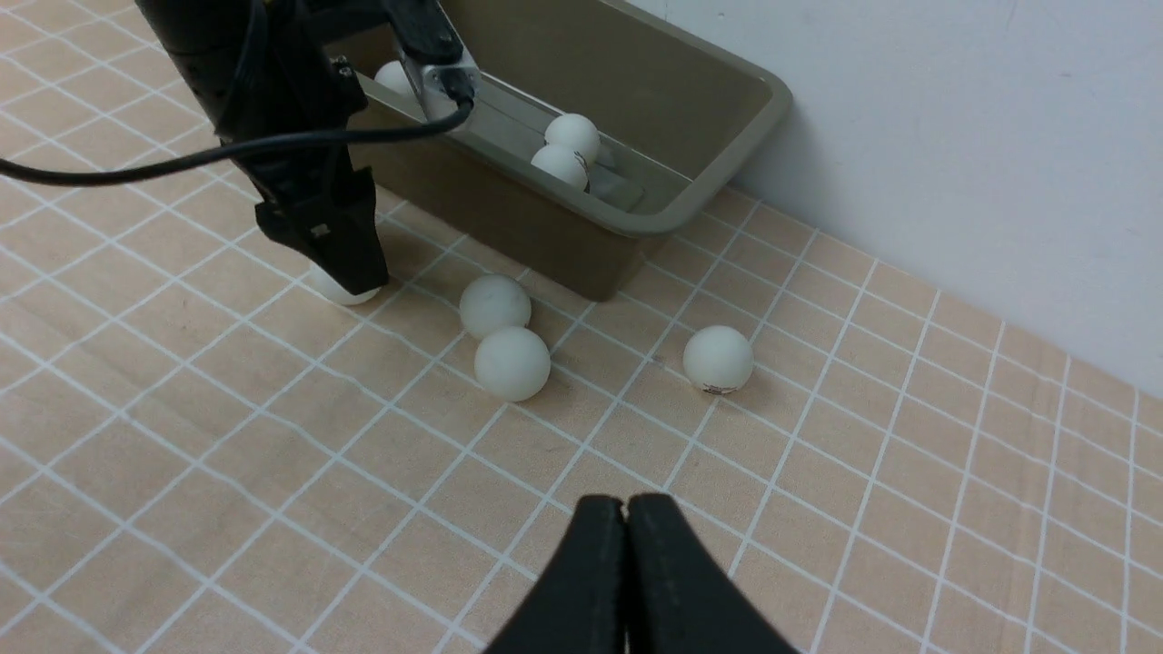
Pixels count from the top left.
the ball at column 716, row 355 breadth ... 3.8cm
